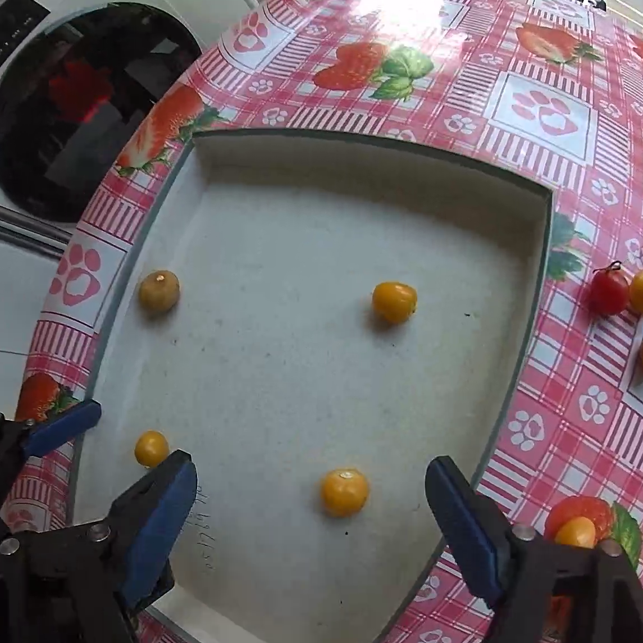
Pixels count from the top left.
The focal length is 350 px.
How wide must the gripper open to fit around the yellow tomato near (345, 487)?
a: 22mm
b: 45mm
c: 89mm
d: 11mm
a
How far is the yellow tomato near (345, 487) from me, looking through this camera?
a: 151mm
b: 587mm
c: 77mm
d: 298mm
a
